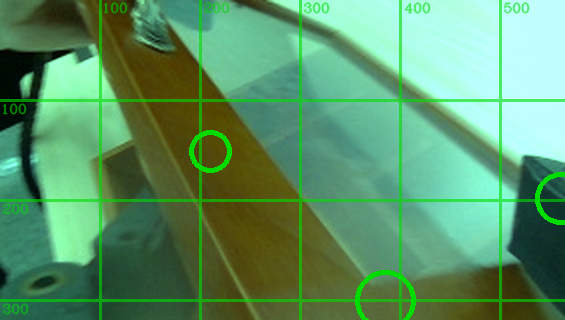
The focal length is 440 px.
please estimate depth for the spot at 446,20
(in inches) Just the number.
16.4
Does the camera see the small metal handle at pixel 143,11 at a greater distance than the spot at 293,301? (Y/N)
Y
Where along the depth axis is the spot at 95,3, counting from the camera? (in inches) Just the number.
5.8
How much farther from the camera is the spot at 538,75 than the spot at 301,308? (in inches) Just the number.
10.5
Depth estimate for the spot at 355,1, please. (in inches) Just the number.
19.1
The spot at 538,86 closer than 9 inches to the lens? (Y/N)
N
